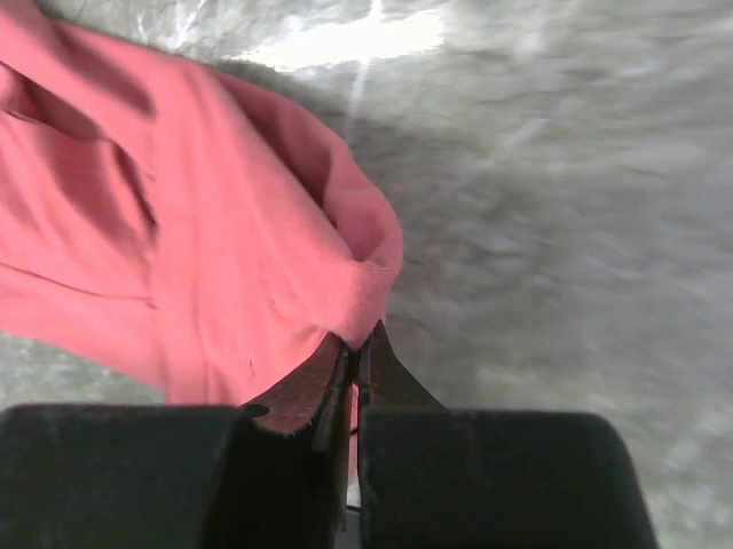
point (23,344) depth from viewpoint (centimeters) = 40.1
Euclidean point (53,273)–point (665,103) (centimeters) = 37.9
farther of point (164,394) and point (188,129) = point (164,394)
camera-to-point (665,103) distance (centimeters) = 17.6
